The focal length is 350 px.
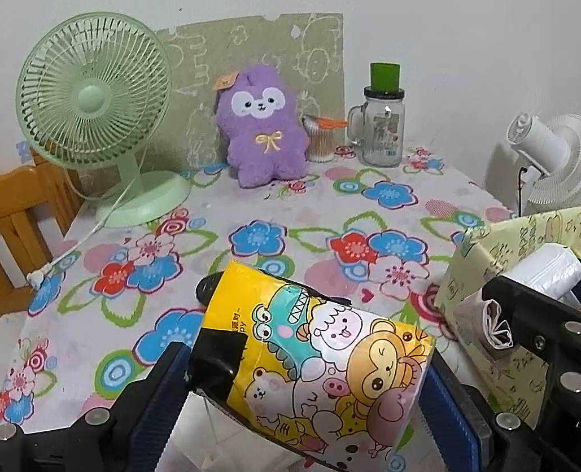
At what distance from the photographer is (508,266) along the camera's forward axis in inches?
11.19

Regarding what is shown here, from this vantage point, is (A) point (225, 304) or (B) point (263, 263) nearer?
(A) point (225, 304)

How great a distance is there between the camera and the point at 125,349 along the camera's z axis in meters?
0.302

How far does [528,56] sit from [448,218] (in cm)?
67.2

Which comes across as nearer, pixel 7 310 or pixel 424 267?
pixel 424 267

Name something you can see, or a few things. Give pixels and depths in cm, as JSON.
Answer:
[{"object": "green lid", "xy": [385, 78], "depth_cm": 52.9}, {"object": "purple plush toy", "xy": [263, 126], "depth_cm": 54.2}, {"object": "green desk fan", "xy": [94, 98], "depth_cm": 35.0}, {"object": "yellow cartoon-printed tissue pack", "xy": [325, 369], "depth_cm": 9.4}, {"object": "box", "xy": [483, 267], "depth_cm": 23.1}]

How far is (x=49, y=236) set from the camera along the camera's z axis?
25.14 inches

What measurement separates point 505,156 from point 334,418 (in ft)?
3.308

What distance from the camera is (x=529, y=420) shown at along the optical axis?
7.02 inches

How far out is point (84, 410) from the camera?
0.241 meters

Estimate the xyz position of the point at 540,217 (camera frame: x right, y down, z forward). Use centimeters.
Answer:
(23.8, -2.1, 27.0)

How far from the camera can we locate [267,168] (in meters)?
0.555

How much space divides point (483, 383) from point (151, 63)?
50.2 cm

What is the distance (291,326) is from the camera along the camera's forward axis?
0.100 metres

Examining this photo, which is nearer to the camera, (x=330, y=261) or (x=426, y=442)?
(x=426, y=442)

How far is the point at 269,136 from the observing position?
544 mm

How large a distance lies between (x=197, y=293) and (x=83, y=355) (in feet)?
0.463

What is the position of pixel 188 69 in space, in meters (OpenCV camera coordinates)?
(-0.187, -0.308, 0.568)
